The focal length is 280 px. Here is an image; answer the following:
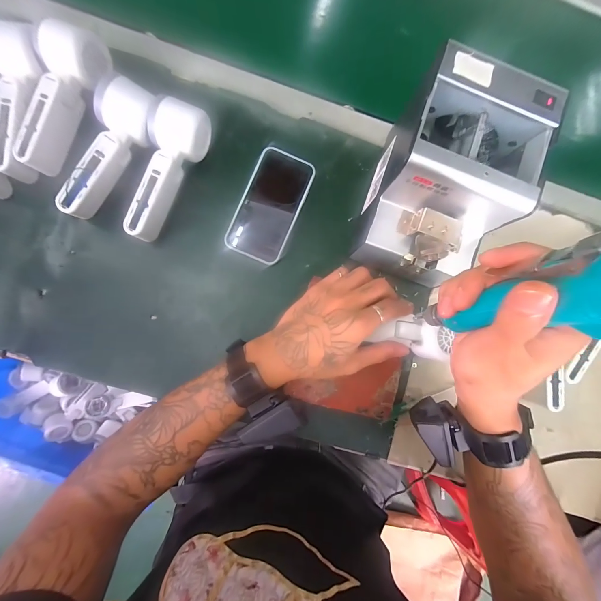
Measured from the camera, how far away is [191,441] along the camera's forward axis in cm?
27.7

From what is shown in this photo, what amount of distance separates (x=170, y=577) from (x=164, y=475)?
8.2 centimetres

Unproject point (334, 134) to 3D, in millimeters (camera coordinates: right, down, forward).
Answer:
(47, -224, 384)

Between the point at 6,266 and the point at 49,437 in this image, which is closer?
the point at 6,266

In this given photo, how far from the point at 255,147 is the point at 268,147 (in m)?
0.019

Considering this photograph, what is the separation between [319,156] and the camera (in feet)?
1.244

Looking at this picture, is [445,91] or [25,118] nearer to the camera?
[445,91]

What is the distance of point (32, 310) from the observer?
1.108 ft

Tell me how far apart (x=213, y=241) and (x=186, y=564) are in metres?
0.318

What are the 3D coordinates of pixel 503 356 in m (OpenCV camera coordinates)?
(0.130, 0.036, 0.177)

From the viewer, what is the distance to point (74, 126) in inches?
13.83

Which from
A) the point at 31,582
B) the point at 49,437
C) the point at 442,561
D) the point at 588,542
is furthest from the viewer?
the point at 442,561

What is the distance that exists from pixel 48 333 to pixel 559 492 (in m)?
0.691

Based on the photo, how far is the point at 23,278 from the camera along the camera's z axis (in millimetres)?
339

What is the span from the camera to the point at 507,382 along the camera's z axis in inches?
7.57

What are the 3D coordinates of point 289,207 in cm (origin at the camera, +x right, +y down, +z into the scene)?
(-1.3, -12.0, 36.7)

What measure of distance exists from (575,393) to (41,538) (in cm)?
61.1

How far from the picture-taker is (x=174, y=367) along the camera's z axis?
0.353m

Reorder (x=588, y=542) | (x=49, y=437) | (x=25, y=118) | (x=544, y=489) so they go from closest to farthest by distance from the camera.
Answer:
(x=544, y=489) → (x=25, y=118) → (x=588, y=542) → (x=49, y=437)

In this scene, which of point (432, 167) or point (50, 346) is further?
point (50, 346)

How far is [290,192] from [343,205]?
73mm

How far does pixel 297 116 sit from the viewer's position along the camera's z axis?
0.382 m

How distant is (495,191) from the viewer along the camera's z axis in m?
0.246
